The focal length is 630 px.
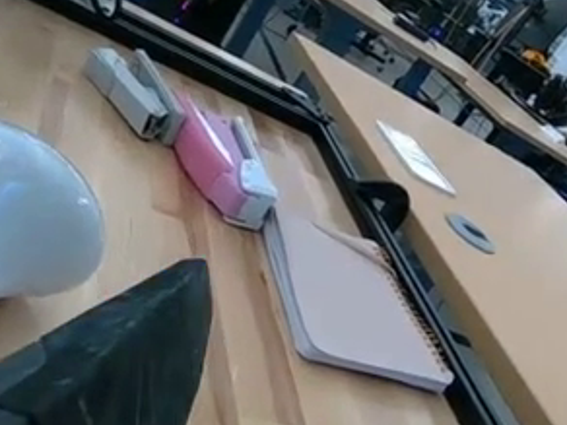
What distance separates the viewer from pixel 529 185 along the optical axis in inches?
49.29

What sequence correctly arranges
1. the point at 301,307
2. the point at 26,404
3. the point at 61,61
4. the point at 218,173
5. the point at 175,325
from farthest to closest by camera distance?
the point at 61,61
the point at 218,173
the point at 301,307
the point at 175,325
the point at 26,404

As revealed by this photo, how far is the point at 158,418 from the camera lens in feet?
0.31

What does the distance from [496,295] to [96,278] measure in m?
0.42

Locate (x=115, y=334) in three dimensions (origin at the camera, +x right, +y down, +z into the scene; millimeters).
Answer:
(-20, 15, 80)

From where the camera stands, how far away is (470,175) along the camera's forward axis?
3.337 feet

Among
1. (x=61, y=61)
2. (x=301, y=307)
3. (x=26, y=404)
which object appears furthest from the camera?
(x=61, y=61)

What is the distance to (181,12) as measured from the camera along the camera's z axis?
2.60 meters

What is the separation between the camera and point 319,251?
516mm

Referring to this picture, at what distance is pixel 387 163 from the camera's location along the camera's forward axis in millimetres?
798

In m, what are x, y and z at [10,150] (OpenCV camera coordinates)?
(-0.113, -0.026, 0.273)

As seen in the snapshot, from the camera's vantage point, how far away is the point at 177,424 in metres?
0.10

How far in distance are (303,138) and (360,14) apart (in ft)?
4.32

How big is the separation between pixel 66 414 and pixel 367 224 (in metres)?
0.58

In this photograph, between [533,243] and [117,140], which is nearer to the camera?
[117,140]

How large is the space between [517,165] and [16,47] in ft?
3.71

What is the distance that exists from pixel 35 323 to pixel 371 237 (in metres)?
0.36

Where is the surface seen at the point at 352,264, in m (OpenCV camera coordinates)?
(0.059, 0.044, 0.531)

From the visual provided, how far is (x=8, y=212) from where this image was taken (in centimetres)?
27.3

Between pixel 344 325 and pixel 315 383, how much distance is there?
0.192 ft

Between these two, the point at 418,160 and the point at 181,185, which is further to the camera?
the point at 418,160

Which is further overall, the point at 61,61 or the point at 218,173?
the point at 61,61

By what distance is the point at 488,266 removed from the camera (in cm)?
68.7
